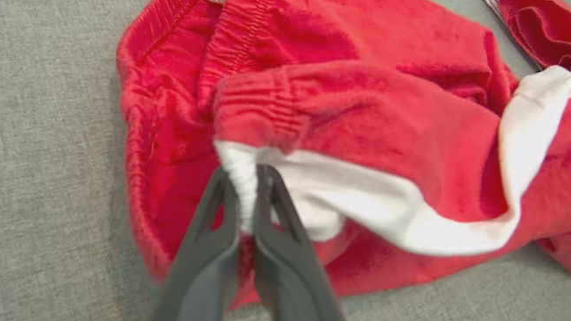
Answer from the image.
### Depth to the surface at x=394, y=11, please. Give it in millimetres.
Roughly 206 mm.

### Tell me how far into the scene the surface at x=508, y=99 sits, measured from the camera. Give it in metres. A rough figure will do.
Around 0.21 m.

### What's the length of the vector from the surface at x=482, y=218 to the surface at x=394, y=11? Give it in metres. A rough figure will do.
Roughly 0.11 m.

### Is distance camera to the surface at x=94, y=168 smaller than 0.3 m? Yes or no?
Yes

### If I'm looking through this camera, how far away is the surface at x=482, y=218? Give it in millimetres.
Around 147 mm.

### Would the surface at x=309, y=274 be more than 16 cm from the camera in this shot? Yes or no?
No

